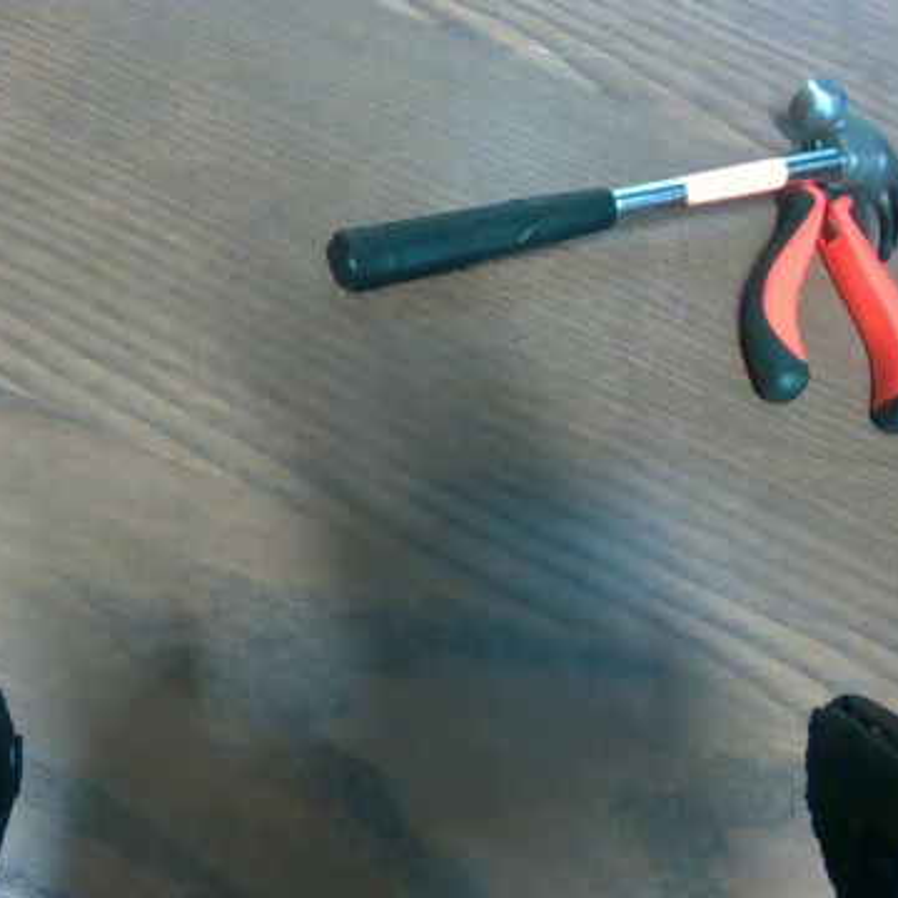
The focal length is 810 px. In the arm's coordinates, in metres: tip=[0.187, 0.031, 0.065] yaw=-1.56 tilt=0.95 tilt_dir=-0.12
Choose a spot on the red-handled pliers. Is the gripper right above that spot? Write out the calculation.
Red-handled pliers: pixel (816, 213)
Going straight down, the gripper lands at: (342, 793)
Error right in the image: about 0.135 m
Error up in the image: about 0.164 m
Image right, in the arm's axes = (cos(yaw), sin(yaw)) = (cos(-1.56), sin(-1.56)) = (0.011, -1.000)
Image up, in the arm's axes = (-sin(yaw), cos(yaw)) = (1.000, 0.011)
Move = error right * image right + error up * image up = 0.135 * (0.011, -1.000) + 0.164 * (1.000, 0.011) = (0.165, -0.133) m
New position = tip + move = (0.187, 0.031) + (0.165, -0.133) = (0.352, -0.102) m
Distance to move = sqrt(0.165^2 + (-0.133)^2) = 0.212 m
Lined up (within 0.02 m)? 0.212 >= 0.02, so no
